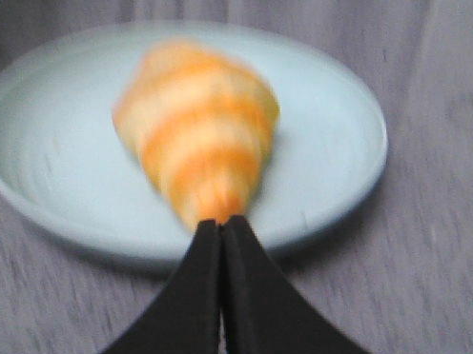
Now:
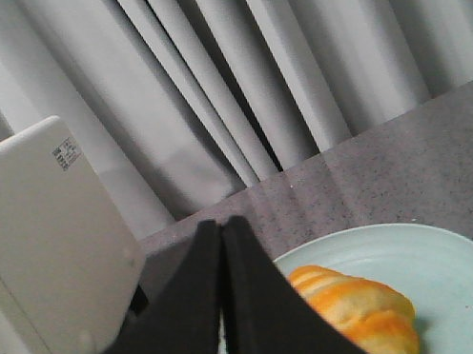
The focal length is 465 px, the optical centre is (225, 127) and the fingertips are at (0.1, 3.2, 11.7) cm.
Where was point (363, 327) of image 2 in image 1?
[232, 103]
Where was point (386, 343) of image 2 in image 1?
[246, 127]
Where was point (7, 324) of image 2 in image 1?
out of view
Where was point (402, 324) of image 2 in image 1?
[266, 122]
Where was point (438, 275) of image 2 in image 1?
[308, 104]
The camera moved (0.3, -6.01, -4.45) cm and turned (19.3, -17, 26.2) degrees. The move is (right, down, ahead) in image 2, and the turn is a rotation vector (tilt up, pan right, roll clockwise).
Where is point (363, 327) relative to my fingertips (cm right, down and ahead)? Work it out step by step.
Same point in image 1: (232, 103)
Lens distortion: small
Without the rotation = (232, 103) rotated by (-19.3, 17, -26.2) degrees = (399, 227)
Shift in y = 227 - 327 = -100 px
Pixels from centre = 227 - 127 = 100 px
Depth = (focal length · move down - pixels from centre · move ahead) / shift = (465 · (-6.01) - 100 · (-4.45)) / (-100) = (-2794.65 - (-445)) / (-100) = -2349.65 / (-100) = 23.5 cm
Right of the camera = (x - centre x) · depth / focal length = (363 - 225) · 23.5 / 465 = 7.0 cm
Down from the camera = (y - centre y) · depth / focal length = (327 - 127) · 23.5 / 465 = 10.1 cm
Offset = (right, down, depth) - fingertips = (7.0, 10.1, 23.5) - (0.1, 3.2, 11.7) = (6.9, 6.9, 11.8) cm
Is that point where the fingertips would close? no
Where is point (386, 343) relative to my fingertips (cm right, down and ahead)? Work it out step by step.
Same point in image 1: (246, 127)
Lens distortion: small
Without the rotation = (246, 127) rotated by (-19.3, 17, -26.2) degrees = (428, 245)
Shift in y = 245 - 343 = -98 px
Pixels from centre = 245 - 127 = 118 px
Depth = (focal length · move down - pixels from centre · move ahead) / shift = (465 · (-6.01) - 118 · (-4.45)) / (-98) = (-2794.65 - (-525.1)) / (-98) = -2269.55 / (-98) = 23.2 cm
Right of the camera ≈ 7.9 cm
Down from the camera ≈ 10.6 cm
Offset = (right, down, depth) - fingertips = (7.9, 10.6, 23.2) - (0.1, 3.2, 11.7) = (7.8, 7.4, 11.5) cm
Is that point where the fingertips would close? no
